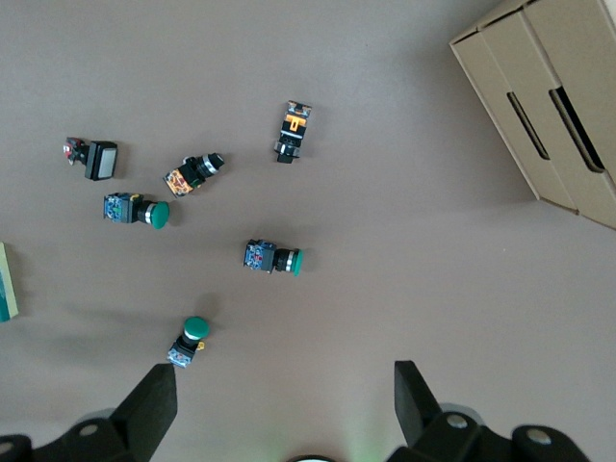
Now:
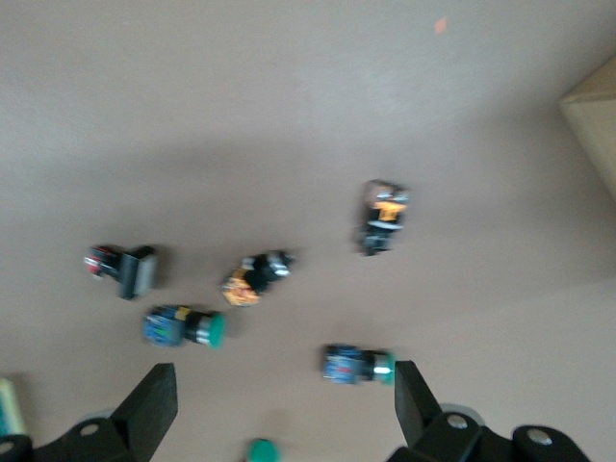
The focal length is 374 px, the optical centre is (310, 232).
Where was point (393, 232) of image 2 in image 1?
[300, 142]
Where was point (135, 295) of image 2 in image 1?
[98, 179]
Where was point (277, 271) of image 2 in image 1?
[209, 169]
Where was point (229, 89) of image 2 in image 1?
[177, 16]
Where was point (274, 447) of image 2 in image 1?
[206, 322]
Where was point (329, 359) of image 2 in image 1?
[249, 248]
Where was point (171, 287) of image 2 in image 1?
[128, 176]
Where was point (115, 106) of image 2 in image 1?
[90, 23]
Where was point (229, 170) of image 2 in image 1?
[176, 83]
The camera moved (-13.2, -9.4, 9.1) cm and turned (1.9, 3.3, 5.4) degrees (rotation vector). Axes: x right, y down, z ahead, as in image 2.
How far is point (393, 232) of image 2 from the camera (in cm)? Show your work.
In image 1: (300, 142)
Lens distortion: small
Corrected for the turn = (300, 142) rotated by (-1.9, -3.3, -5.4) degrees = (271, 157)
Disparity in x = 271 - 393 = -122 px
Pixels from centre = 271 - 310 = -39 px
Depth = (focal length * move right - pixels from centre * move ahead) / disparity = (374 * (-13.2) - (-39) * 9.1) / (-122) = (-4936.8 - (-354.9)) / (-122) = -4581.9 / (-122) = 37.6 cm
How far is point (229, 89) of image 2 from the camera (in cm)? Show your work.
In image 1: (177, 16)
Lens distortion: small
Corrected for the turn = (177, 16) rotated by (-1.9, -3.3, -5.4) degrees = (135, 42)
Disparity in x = 135 - 229 = -94 px
Pixels from centre = 135 - 310 = -175 px
Depth = (focal length * move right - pixels from centre * move ahead) / disparity = (374 * (-13.2) - (-175) * 9.1) / (-94) = (-4936.8 - (-1592.5)) / (-94) = -3344.3 / (-94) = 35.6 cm
